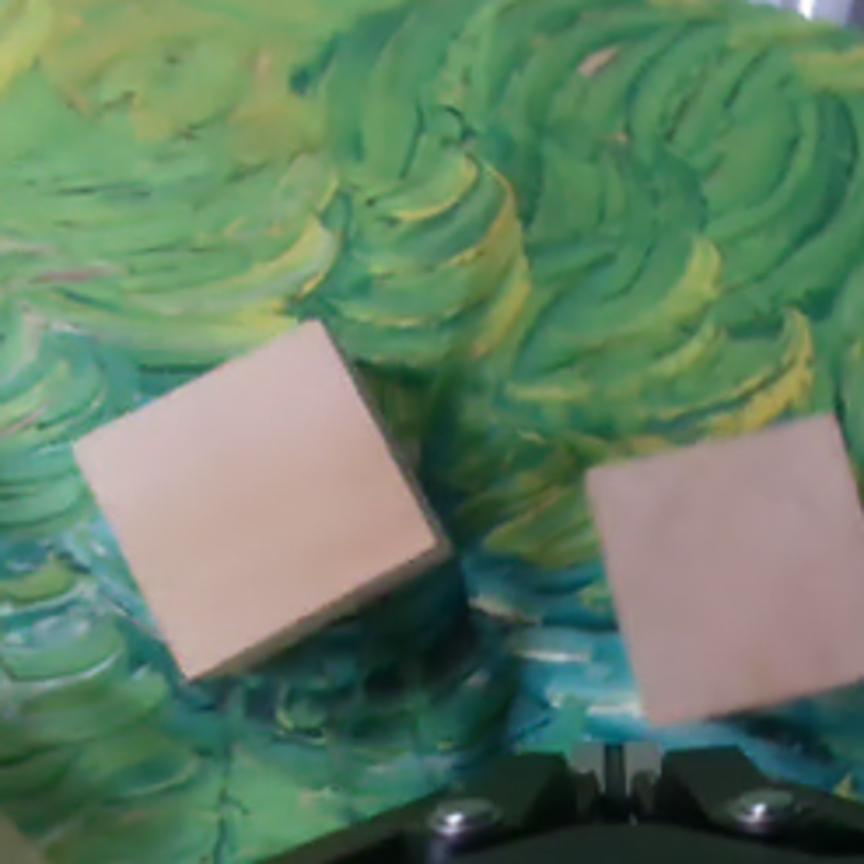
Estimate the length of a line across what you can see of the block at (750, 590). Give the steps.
Actual span ~ 5.7 cm
Edges: (714, 445), (777, 700)
Apparent span = sqrt((777 - 714)**2 + (700 - 445)**2) = 263 px
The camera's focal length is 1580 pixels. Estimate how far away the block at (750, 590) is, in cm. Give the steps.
Distance = focal length * actual span / apparent span = 1580 * 5.7 / 263 = 34.2 cm
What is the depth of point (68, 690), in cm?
38.9
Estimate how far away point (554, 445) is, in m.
0.404
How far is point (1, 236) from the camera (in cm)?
41.3
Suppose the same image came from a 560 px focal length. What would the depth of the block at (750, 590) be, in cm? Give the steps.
Distance = focal length * actual span / apparent span = 560 * 5.7 / 263 = 12.1 cm
